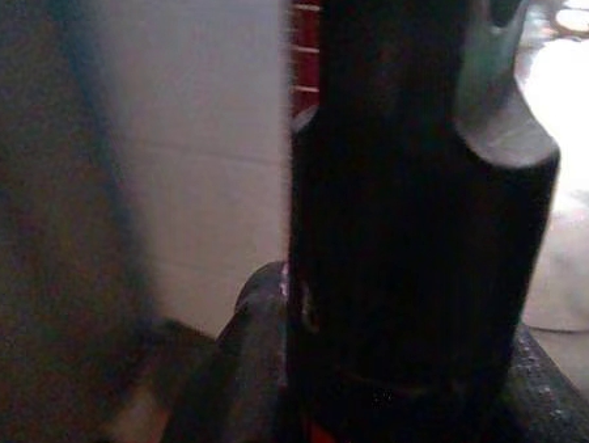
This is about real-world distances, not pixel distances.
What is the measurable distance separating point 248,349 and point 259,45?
2.200ft

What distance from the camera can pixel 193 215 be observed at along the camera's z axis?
88.1cm

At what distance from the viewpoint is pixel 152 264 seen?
96.7cm

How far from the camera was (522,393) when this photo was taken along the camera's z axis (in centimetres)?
5.9

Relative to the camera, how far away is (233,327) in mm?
73

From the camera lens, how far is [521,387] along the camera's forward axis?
0.060 m

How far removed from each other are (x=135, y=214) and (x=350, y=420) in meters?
0.905

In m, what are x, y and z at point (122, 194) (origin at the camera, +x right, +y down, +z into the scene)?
(-0.286, -0.044, 0.907)

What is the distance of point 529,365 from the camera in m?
0.062

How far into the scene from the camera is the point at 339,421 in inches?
2.29

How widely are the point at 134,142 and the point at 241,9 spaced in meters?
0.286

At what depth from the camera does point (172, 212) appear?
0.891m

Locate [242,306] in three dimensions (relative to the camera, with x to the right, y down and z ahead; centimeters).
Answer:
(-0.7, 1.2, 7.6)

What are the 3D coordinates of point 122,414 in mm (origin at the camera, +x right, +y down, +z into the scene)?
(-303, 341, 938)

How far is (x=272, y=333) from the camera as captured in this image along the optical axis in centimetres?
6.8
